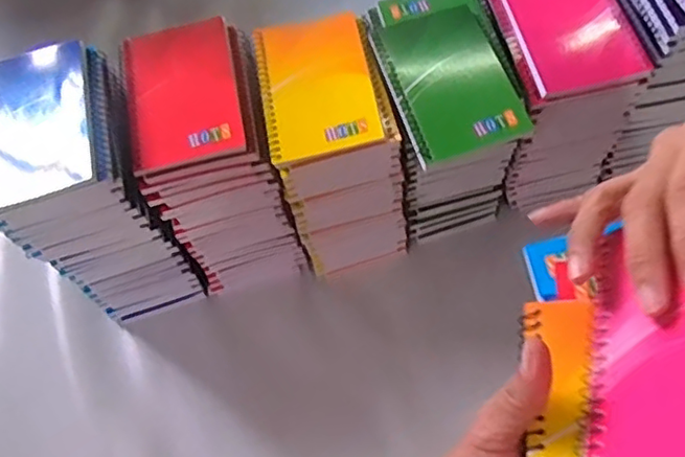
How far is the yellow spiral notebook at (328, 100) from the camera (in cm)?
46.2
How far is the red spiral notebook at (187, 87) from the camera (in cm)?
46.2
